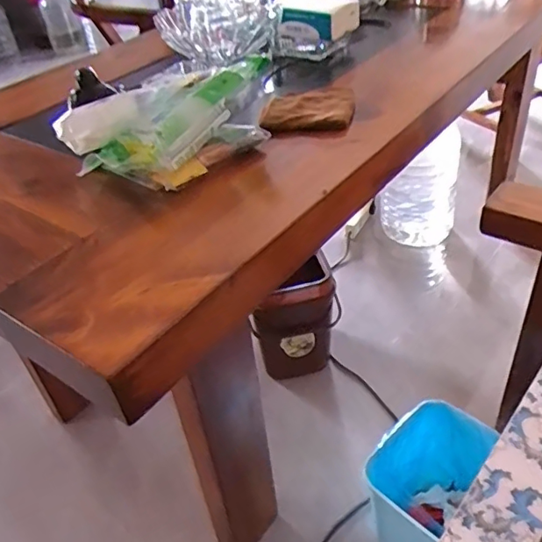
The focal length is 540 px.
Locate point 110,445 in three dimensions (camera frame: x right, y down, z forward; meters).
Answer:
(-0.361, 0.393, 1.222)

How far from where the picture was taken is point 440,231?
5.612 ft

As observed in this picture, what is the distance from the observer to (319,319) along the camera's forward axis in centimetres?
123.0

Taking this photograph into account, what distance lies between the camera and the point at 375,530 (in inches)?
40.38

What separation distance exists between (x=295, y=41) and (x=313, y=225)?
24.86 inches

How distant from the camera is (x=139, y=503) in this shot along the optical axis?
1.181 meters

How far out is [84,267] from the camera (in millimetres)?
569

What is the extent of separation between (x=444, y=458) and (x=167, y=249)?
69.2cm

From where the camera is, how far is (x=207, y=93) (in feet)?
2.271

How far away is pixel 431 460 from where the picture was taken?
0.980 metres

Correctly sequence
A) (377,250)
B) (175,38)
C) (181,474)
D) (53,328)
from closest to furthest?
(53,328), (175,38), (181,474), (377,250)

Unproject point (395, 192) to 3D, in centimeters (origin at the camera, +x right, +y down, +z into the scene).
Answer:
(39.6, -25.0, 172.6)

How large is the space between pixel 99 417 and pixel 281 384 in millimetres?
425

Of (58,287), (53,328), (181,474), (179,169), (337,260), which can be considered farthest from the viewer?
(337,260)

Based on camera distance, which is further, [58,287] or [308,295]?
[308,295]

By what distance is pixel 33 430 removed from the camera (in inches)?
53.31

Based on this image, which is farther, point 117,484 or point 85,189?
point 117,484

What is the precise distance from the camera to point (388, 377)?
1315 millimetres

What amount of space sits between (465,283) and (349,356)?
579mm

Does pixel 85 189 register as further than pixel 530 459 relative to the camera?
Yes

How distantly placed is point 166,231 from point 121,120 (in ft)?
0.673

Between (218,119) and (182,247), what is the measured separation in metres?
0.212

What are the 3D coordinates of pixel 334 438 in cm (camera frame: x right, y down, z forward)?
(14.0, 37.1, 119.6)
